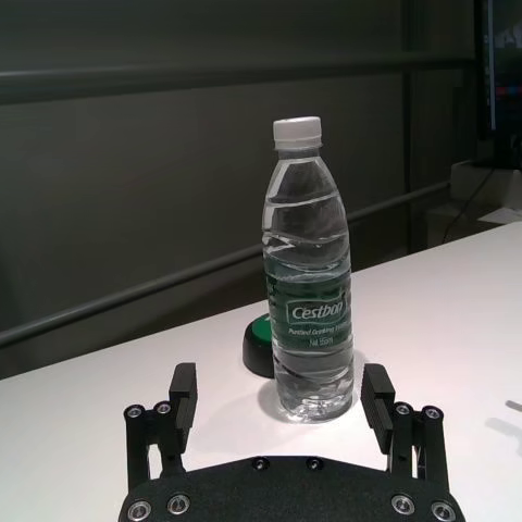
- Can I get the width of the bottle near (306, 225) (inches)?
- 2.3 inches
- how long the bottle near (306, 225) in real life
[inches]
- 8.9 inches
